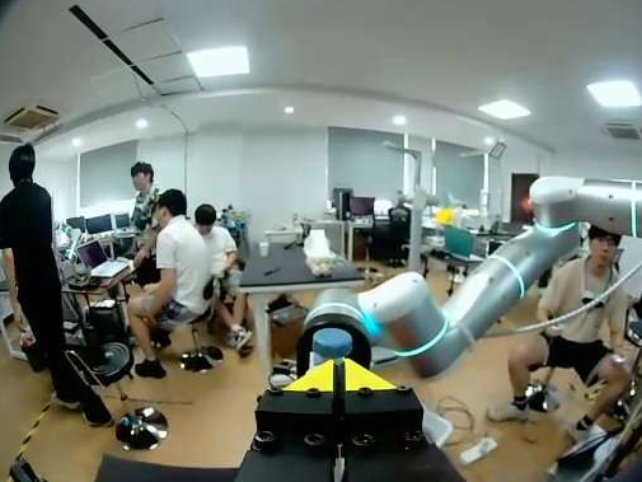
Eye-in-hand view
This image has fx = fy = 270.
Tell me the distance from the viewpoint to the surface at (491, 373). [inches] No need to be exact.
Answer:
Around 61in.
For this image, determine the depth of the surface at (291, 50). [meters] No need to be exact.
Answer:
Its depth is about 2.12m.
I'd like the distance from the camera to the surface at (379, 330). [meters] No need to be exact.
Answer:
The camera is 0.38m from the surface at (379, 330).
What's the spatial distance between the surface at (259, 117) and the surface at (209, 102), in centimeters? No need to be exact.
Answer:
Best guess: 117cm.
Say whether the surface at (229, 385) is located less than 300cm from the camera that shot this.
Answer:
yes
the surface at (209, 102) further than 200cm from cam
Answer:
yes
